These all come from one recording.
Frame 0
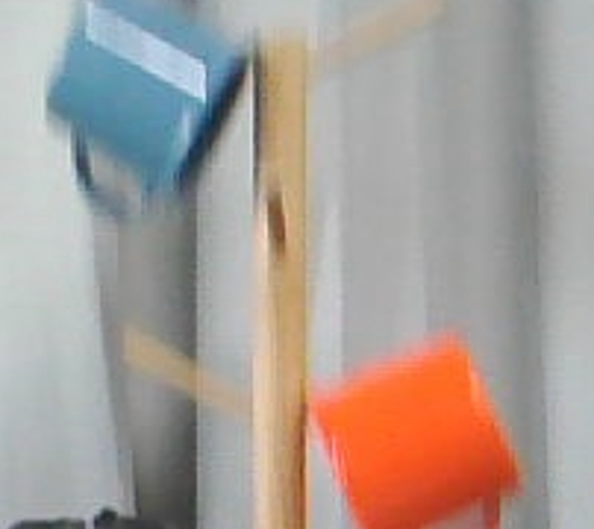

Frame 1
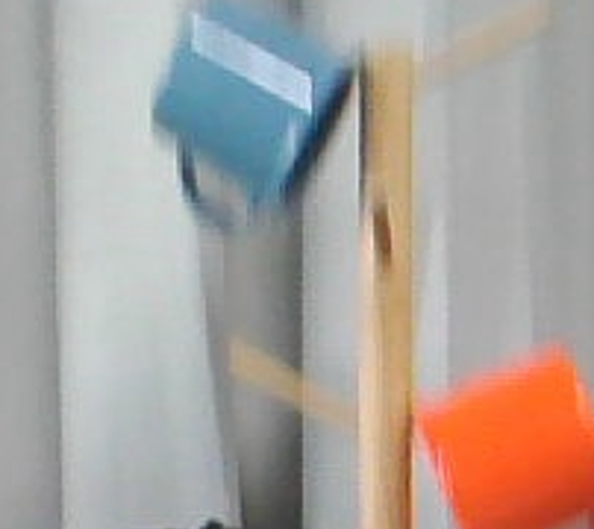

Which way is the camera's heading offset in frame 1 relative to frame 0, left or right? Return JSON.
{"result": "left"}
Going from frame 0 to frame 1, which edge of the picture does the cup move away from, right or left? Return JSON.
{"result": "left"}
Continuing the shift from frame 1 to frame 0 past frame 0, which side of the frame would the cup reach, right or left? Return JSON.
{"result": "left"}
